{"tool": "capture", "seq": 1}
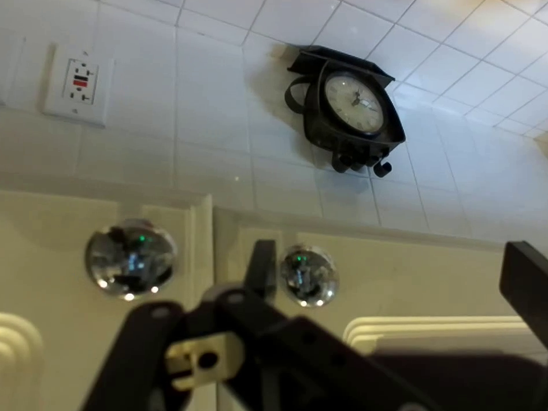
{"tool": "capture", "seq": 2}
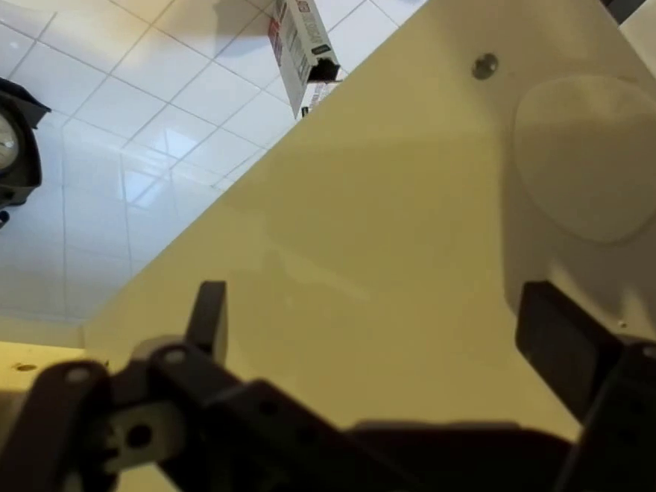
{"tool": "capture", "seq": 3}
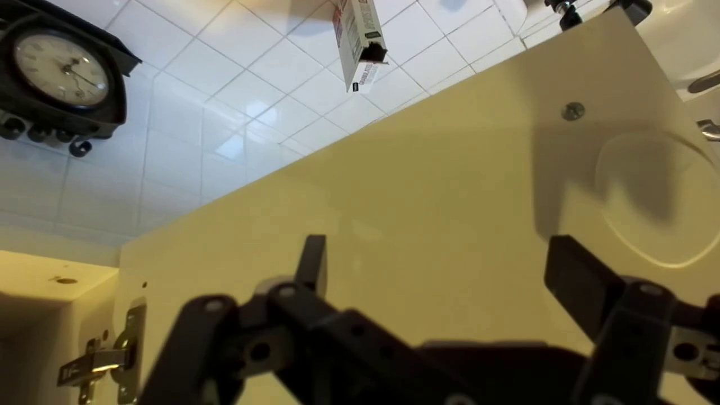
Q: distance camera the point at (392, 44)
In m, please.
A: 0.804 meters
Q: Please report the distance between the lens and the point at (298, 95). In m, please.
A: 0.895 meters
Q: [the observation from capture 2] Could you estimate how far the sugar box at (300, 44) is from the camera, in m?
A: 0.677 meters
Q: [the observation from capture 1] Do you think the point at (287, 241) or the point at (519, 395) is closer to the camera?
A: the point at (519, 395)
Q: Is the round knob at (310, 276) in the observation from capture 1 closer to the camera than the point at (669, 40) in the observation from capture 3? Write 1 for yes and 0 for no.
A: 1
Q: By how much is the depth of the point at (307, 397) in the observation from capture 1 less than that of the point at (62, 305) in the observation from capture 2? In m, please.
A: 0.627 meters
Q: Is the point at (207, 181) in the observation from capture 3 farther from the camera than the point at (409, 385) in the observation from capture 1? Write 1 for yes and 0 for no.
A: 1
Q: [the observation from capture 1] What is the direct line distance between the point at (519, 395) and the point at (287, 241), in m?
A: 0.163 meters
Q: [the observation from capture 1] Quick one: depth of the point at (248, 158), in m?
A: 0.616 meters
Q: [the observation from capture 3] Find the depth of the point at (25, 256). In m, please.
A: 0.291 meters
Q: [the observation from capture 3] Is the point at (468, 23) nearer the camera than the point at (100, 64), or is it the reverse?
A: the point at (100, 64)
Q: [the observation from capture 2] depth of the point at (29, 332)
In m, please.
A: 0.365 meters
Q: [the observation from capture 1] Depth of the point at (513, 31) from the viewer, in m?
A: 0.729 meters
